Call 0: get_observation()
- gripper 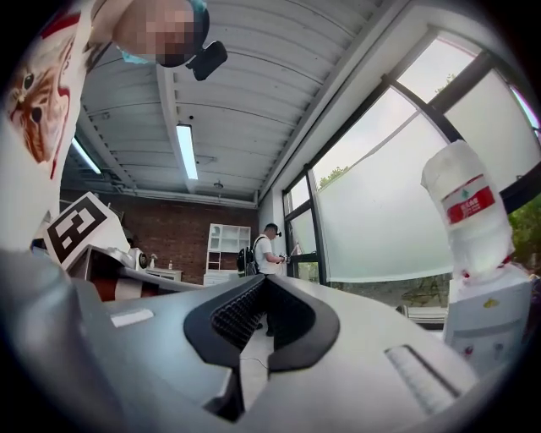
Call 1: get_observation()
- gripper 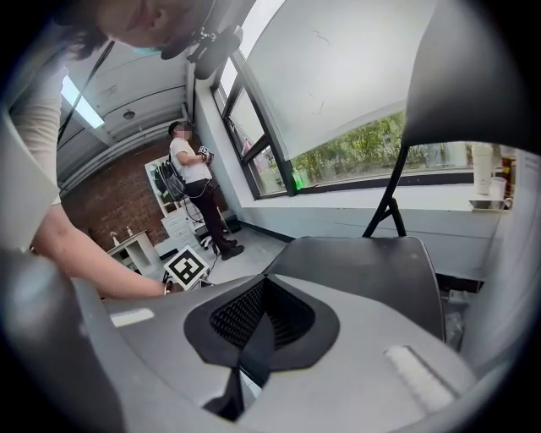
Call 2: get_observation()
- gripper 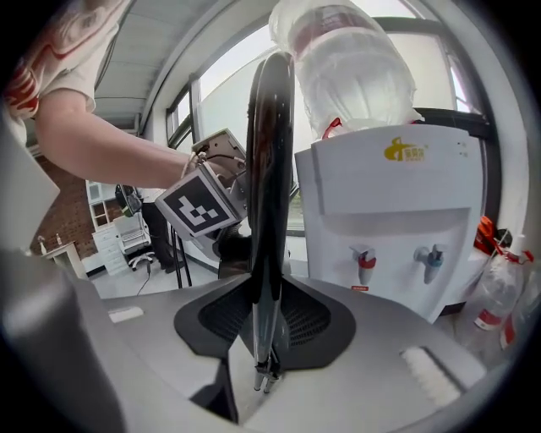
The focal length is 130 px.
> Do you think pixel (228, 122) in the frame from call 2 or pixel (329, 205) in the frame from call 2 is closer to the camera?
Pixel (329, 205) in the frame from call 2
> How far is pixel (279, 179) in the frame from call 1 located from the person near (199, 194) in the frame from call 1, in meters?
0.88 meters
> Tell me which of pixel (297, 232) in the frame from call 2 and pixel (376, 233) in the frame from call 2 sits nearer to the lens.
Pixel (376, 233) in the frame from call 2
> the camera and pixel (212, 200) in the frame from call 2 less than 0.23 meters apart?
Yes
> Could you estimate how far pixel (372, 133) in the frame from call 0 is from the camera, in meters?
0.94 meters
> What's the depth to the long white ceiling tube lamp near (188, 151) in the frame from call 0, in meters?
1.53 meters
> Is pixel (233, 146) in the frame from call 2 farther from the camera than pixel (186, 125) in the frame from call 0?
No
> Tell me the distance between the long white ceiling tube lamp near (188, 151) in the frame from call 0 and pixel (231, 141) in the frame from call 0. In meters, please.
0.67 meters
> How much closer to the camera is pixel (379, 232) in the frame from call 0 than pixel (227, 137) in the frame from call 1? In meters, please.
0.83 meters
